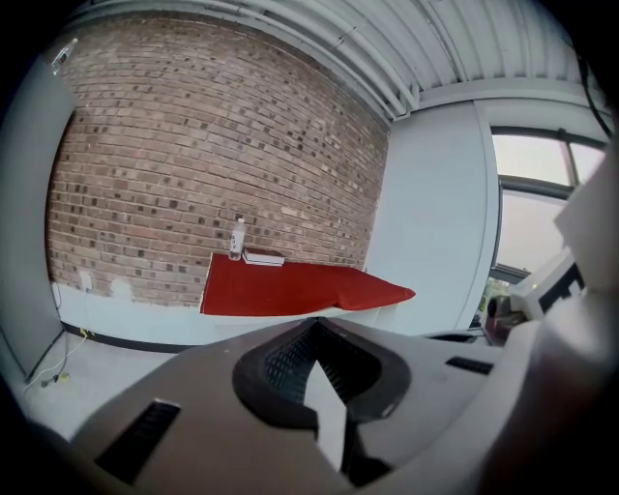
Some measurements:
Where along the depth axis is the point at <210, 160>, counting from the camera (m)? No need to be exact.
Answer:
0.65
Where along the depth axis is the point at <251, 144>, counting from the camera (m)? No need to be exact.
Answer:
0.75
Where along the depth axis is the point at <188, 246>, counting from the camera (m)? No need to be exact.
Answer:
0.69
